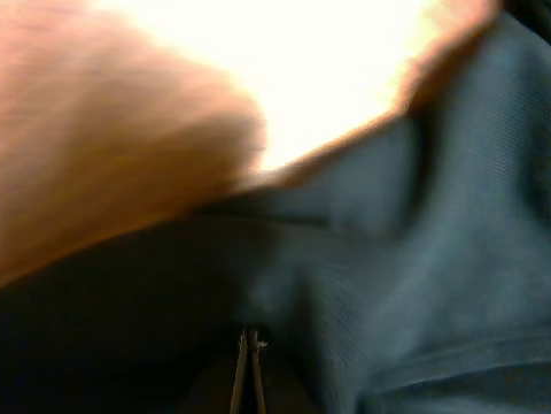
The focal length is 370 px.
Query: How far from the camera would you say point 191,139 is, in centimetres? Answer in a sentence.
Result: The distance between the lens and point 191,139 is 10.9 cm.
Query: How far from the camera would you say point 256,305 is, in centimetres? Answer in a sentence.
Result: The distance between the lens and point 256,305 is 12.5 cm.
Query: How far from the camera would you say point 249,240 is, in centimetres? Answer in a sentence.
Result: The distance between the lens and point 249,240 is 12.0 cm.
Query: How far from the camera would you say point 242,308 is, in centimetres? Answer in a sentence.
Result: The distance between the lens and point 242,308 is 12.5 cm.
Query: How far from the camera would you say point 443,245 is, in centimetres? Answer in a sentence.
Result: The distance between the lens and point 443,245 is 13.3 cm.
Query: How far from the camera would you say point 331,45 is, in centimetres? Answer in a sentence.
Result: The distance between the lens and point 331,45 is 11.0 cm.
